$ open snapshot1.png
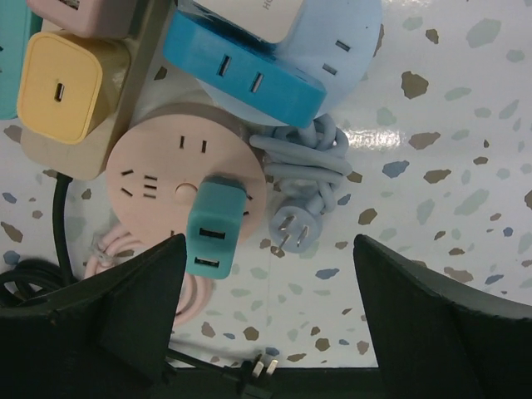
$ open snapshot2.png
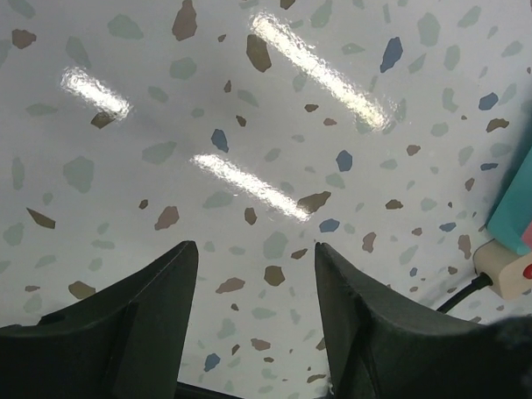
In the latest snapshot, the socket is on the right.
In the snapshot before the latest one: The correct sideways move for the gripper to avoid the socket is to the right.
